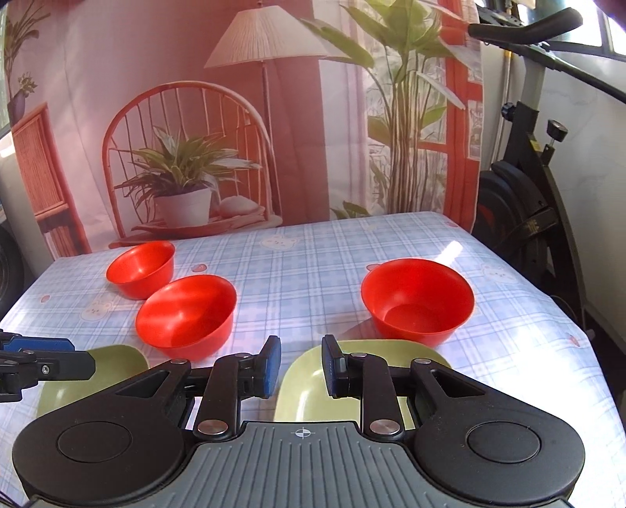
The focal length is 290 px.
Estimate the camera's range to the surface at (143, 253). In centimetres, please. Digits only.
44.6
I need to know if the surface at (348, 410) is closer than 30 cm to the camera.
Yes.
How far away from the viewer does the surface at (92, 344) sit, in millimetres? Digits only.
327
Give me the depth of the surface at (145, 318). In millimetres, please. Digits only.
302
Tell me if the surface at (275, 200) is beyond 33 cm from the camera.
Yes.
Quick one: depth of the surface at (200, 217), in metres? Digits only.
0.660
